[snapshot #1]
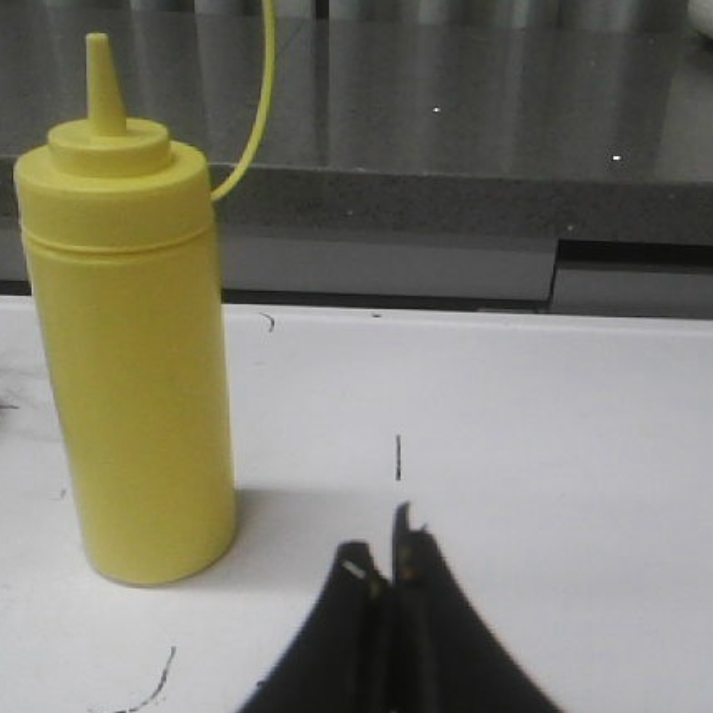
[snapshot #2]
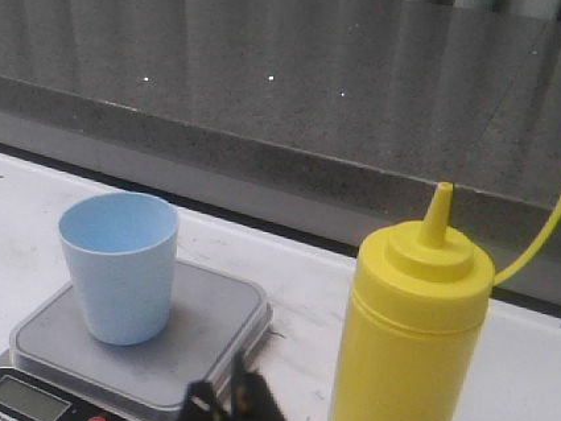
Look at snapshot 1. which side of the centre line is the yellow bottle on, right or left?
Left.

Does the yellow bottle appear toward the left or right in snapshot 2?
Right.

